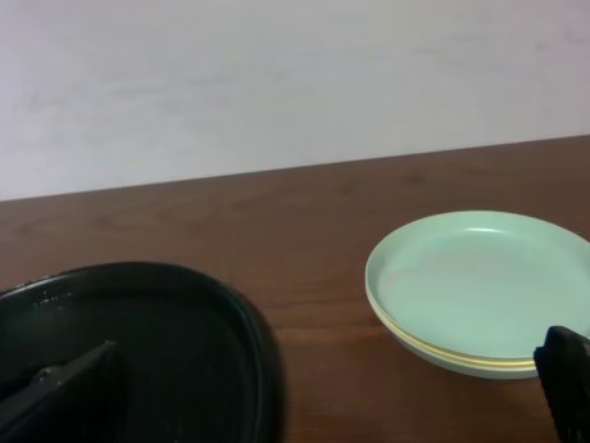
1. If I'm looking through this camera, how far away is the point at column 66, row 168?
Roughly 646 millimeters.
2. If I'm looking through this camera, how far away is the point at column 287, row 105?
Roughly 579 millimeters.
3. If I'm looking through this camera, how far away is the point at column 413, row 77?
Roughly 553 millimeters.
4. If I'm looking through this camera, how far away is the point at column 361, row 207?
Roughly 499 millimeters.
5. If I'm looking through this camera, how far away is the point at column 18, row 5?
Roughly 533 millimeters.
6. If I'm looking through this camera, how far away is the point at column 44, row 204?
Roughly 650 millimeters.
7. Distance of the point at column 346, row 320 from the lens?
Roughly 343 millimeters.
